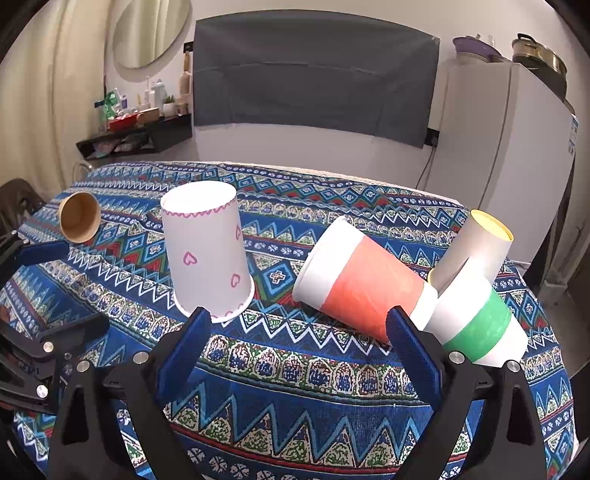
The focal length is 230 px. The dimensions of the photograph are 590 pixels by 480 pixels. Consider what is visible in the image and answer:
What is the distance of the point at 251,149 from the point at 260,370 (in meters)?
1.11

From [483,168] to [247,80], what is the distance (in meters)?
1.04

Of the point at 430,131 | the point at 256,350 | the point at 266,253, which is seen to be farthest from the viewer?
the point at 430,131

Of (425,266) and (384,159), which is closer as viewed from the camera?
(425,266)

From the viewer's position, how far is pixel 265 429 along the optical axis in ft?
0.34

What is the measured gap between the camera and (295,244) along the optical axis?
0.851 ft

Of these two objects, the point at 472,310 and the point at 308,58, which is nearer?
the point at 472,310

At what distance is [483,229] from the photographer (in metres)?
0.15

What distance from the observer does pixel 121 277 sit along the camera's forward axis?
7.49 inches

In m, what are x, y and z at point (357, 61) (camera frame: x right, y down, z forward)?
(0.273, -0.787, 0.775)

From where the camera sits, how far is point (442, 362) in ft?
0.20

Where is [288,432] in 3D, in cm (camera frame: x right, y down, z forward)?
(-0.4, 11.6, 10.5)

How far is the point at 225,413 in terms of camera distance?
111mm

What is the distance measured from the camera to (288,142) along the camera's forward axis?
1.05m

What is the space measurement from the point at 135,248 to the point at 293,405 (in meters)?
0.24

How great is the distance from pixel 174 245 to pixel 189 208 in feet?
0.09

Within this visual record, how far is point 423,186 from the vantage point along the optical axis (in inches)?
41.29

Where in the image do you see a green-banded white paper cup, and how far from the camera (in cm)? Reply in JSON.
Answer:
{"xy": [482, 323], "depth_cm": 11.2}

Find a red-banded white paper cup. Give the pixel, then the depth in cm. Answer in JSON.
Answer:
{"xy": [364, 285], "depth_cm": 13.8}
